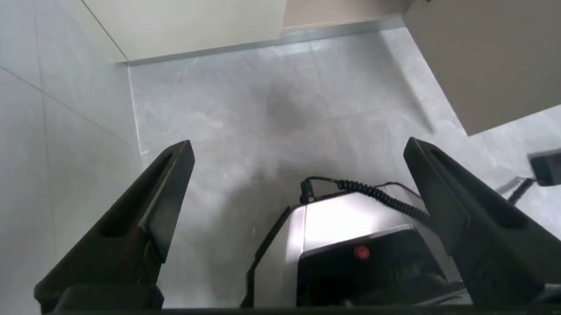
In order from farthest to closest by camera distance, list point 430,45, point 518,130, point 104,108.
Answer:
point 518,130 > point 430,45 > point 104,108

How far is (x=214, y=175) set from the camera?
2.614ft

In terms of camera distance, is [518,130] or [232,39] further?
[518,130]

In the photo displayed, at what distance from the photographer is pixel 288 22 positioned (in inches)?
31.61

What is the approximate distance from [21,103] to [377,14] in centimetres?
86.8

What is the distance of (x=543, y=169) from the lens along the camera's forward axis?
902 mm

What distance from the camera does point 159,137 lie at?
31.63 inches

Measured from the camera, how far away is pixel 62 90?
0.49 m

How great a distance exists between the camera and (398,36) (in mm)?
980

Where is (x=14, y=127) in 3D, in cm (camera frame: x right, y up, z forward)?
(-35.5, 4.6, 37.8)

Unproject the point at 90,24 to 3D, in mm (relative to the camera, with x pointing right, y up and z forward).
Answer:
(-374, 271, 560)

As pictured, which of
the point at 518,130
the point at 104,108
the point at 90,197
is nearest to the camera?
the point at 90,197

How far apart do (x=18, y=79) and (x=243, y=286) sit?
623 millimetres

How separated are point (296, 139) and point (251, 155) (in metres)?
0.14

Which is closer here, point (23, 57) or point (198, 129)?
point (23, 57)

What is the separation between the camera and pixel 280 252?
54.2 cm

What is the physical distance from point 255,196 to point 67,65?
50.6cm

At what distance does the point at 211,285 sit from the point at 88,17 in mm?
657

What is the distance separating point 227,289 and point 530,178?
3.315 ft

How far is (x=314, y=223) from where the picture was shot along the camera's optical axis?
55.6cm

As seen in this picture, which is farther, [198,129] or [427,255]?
[198,129]

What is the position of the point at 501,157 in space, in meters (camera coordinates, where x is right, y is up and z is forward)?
(0.732, 0.014, 0.927)

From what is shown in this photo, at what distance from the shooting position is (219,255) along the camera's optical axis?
75.1cm
